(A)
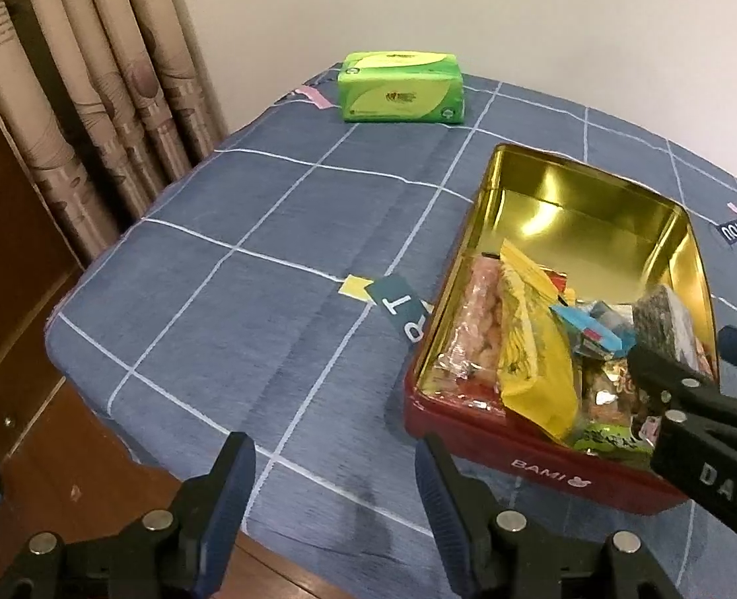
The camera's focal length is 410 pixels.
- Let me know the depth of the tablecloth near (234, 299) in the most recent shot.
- About 27.4 cm from the camera.
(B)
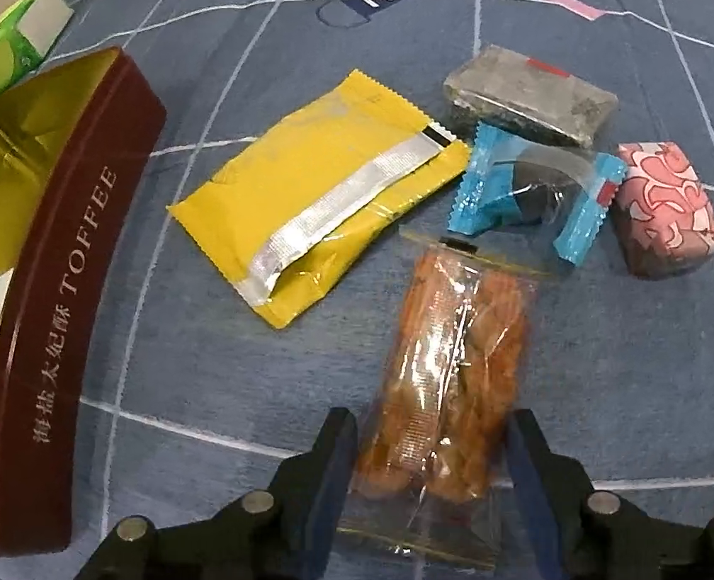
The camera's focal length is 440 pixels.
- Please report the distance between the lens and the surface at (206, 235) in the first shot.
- It's 32.2 cm away.
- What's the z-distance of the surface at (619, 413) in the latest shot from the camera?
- Estimated at 12.0 cm.
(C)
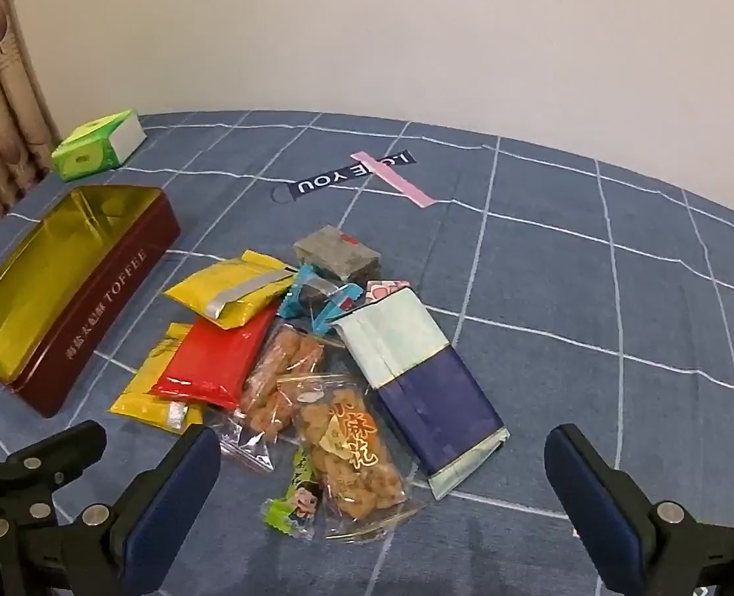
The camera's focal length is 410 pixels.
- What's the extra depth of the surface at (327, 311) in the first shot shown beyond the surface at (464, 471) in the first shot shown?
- The surface at (327, 311) in the first shot shown sits 6.6 cm further back.
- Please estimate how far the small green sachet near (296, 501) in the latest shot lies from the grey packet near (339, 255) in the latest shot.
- Somewhere around 17.4 cm.
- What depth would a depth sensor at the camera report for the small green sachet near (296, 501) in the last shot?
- Somewhere near 19.2 cm.
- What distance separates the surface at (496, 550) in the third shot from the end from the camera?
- Depth: 6.7 cm.
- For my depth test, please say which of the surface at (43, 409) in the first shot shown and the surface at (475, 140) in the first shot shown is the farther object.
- The surface at (43, 409) in the first shot shown is more distant.
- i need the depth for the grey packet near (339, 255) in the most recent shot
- 29.7 cm from the camera.
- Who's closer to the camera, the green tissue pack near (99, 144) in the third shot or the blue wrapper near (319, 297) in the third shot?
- Going with the blue wrapper.
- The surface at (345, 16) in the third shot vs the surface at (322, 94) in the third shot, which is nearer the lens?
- The surface at (345, 16) in the third shot is closer to the camera.
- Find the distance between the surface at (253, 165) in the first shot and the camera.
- Approximately 38.5 cm.
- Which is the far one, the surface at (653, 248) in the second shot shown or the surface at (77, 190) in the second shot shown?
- The surface at (77, 190) in the second shot shown is farther.
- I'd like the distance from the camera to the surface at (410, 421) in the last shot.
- Maybe 21.7 cm.
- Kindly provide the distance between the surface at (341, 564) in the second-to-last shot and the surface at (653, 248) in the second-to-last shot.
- I get 14.8 cm.
